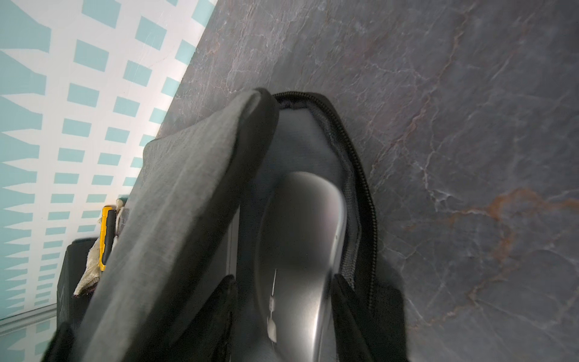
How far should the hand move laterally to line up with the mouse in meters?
Right: 0.009 m
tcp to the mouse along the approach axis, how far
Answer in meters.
0.010 m
